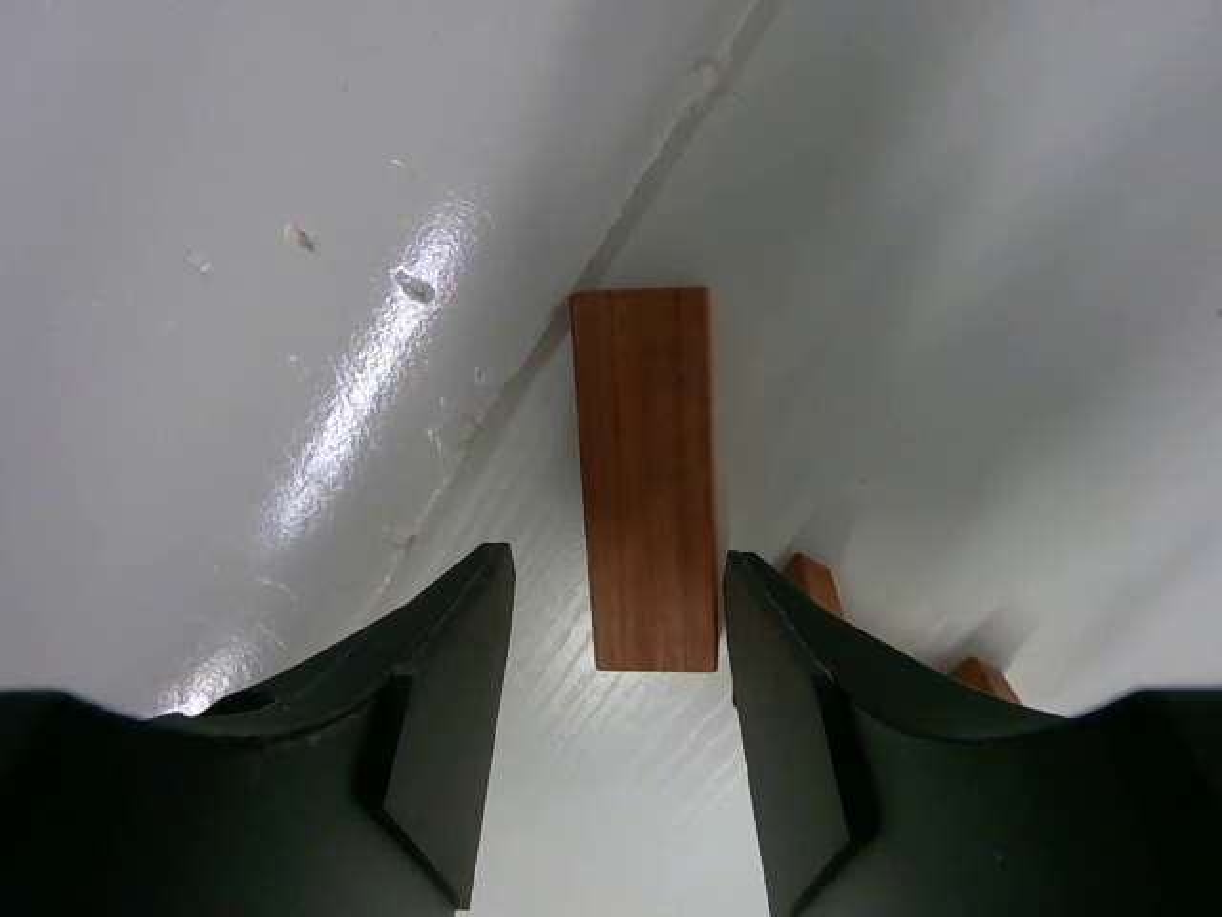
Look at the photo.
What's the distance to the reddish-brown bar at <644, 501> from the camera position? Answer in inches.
6.6 in.
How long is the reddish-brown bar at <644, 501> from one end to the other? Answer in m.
0.088 m.
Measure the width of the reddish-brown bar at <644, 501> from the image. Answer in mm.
29 mm.
